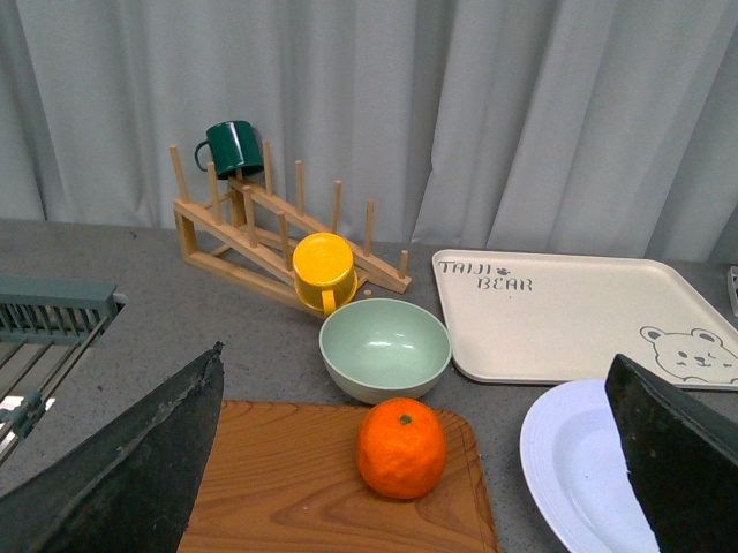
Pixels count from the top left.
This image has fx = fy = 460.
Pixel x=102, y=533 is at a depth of 2.4 in.
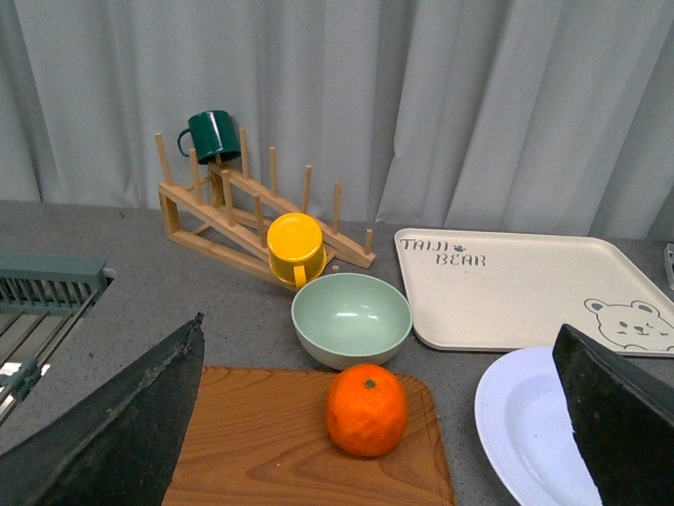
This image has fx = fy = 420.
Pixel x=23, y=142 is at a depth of 28.0 in.
